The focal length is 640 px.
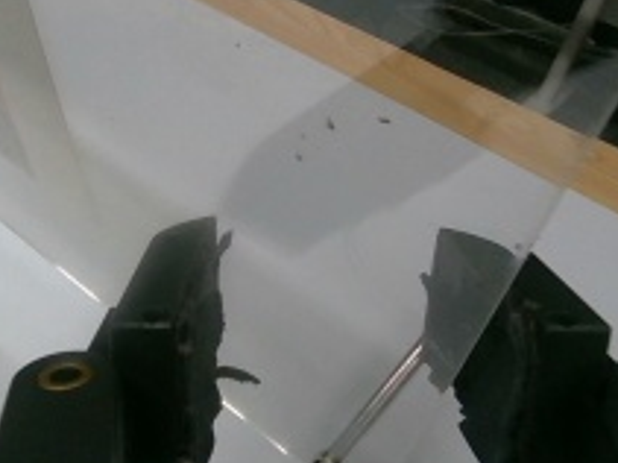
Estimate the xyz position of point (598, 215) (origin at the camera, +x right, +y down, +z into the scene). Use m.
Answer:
(0.125, -0.007, 0.285)

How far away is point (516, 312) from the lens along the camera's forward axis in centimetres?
8.1

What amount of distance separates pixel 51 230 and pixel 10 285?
0.93 inches

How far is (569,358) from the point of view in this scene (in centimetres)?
7.6

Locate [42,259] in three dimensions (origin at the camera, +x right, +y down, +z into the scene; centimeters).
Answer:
(-8.9, 0.9, 20.7)

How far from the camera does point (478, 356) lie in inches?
3.48

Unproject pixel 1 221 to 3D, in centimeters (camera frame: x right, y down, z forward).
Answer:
(-10.7, -0.4, 21.5)

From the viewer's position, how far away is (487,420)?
8.8 centimetres

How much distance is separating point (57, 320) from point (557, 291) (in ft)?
0.507

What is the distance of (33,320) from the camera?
0.620 ft

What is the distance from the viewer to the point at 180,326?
0.075 m

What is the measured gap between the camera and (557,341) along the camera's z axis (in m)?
0.076

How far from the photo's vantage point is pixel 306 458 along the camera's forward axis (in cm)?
17.4

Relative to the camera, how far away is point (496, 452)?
8.5cm
